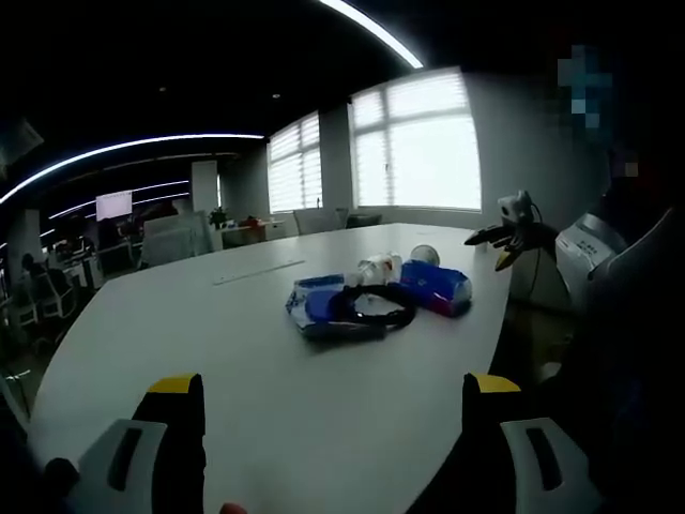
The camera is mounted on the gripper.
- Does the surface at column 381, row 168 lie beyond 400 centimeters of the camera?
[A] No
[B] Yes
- [A] No
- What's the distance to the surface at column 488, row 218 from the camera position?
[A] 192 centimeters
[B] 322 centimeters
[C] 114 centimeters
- [A] 192 centimeters
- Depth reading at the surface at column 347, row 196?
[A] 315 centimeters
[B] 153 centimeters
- [A] 315 centimeters
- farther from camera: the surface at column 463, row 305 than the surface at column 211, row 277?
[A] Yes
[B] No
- [B] No
